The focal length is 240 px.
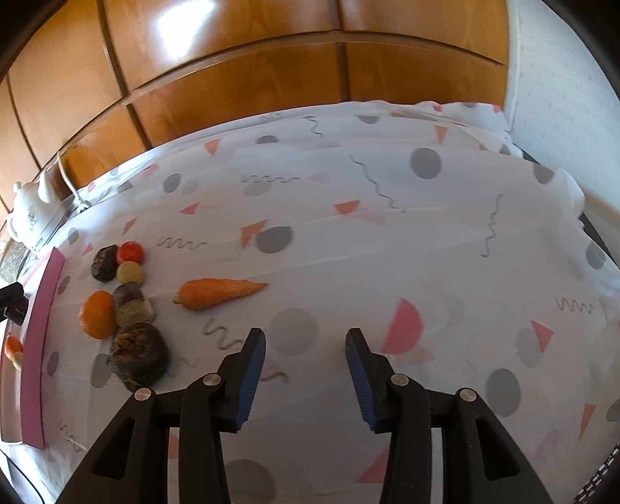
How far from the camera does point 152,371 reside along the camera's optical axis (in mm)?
118

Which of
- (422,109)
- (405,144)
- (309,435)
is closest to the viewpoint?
(309,435)

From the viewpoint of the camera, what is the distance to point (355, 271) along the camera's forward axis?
15.9 centimetres

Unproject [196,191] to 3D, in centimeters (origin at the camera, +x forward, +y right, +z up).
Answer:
(26.0, -13.2, 9.7)

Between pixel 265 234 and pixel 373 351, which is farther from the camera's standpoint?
pixel 265 234

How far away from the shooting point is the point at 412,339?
0.408ft

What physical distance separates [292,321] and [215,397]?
7.9 centimetres

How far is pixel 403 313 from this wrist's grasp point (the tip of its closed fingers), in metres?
0.06

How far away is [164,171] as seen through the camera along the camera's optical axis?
10.79 inches

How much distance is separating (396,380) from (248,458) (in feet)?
0.29

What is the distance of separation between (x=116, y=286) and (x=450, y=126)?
0.46 m

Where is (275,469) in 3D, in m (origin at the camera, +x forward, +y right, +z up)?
(0.089, -0.015, -0.100)

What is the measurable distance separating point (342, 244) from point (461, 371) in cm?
12.1

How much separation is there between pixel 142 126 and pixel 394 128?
1.454ft

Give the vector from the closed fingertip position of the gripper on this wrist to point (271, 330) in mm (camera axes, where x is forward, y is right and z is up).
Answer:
(12, -21, 0)

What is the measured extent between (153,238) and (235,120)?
0.26 meters

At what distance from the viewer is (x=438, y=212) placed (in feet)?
0.60

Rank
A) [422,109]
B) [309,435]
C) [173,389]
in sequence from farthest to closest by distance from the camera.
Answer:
[422,109], [173,389], [309,435]

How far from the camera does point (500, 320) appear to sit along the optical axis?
0.12 metres

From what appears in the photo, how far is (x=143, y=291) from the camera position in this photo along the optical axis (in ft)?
0.58

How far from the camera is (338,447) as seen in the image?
0.09m

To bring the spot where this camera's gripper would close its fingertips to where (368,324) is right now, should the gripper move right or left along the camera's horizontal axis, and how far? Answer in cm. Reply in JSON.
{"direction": "right", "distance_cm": 3.7}

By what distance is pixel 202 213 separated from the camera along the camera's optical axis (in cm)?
22.9

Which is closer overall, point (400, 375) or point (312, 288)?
point (400, 375)

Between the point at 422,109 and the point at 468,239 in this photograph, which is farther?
the point at 422,109

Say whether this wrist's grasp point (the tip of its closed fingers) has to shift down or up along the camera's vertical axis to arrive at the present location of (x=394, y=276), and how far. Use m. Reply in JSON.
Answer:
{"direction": "up", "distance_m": 0.033}

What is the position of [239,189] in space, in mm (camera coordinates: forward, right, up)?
(246, -71, 89)
